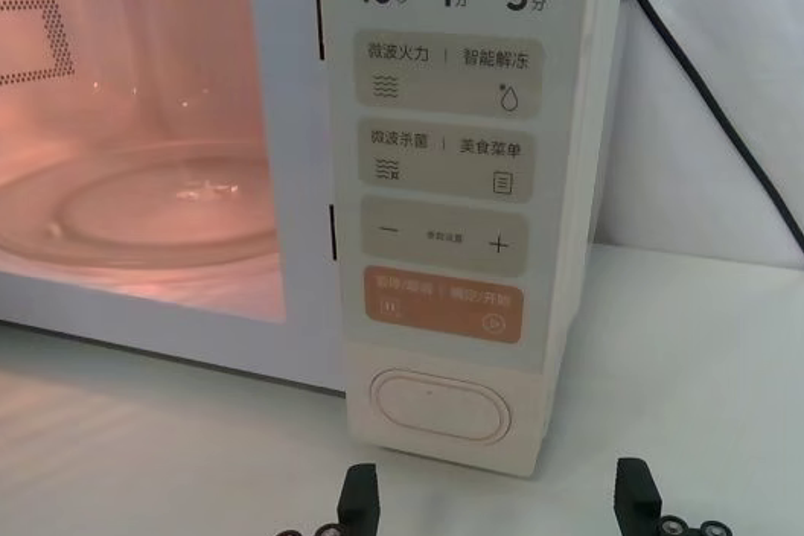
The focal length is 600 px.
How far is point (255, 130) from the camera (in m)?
0.531
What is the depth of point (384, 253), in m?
0.210
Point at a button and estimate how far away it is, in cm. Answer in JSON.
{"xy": [449, 407], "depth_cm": 23.4}
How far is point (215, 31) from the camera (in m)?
0.499
